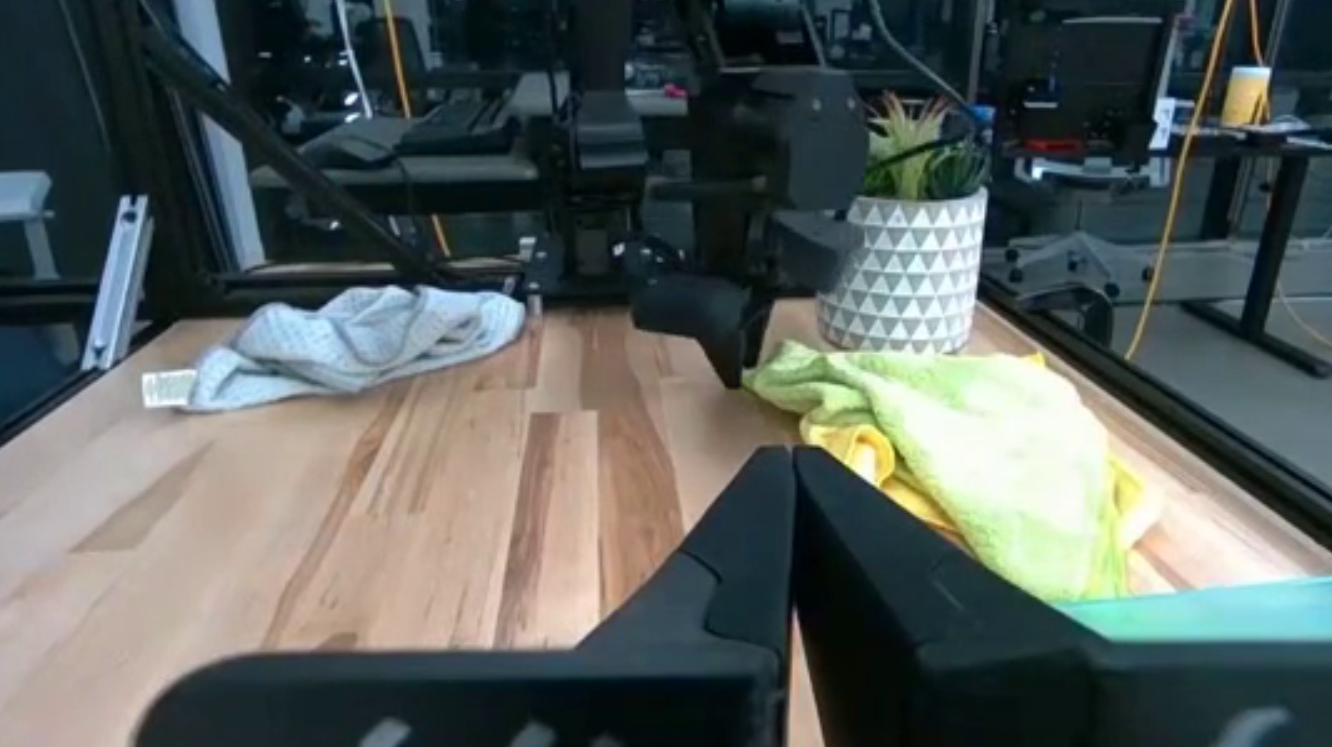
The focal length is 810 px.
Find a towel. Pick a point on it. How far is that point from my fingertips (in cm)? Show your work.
Where the fingertips would meet: at (797, 482), depth ≈ 10.9 cm
Towel: at (391, 331), depth ≈ 57.0 cm
Forward = object depth - fingertip depth = 57.0 - 10.9 = 46.1 cm
Right of the fingertips ≈ -24.1 cm
Down from the fingertips ≈ -2.8 cm
Total distance = √(forward² + right² + down²) = √(46.1² + (-24.1)² + (-2.8)²) = 52.1 cm
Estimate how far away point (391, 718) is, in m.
0.035
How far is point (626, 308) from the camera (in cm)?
72.7
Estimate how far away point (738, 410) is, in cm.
53.6
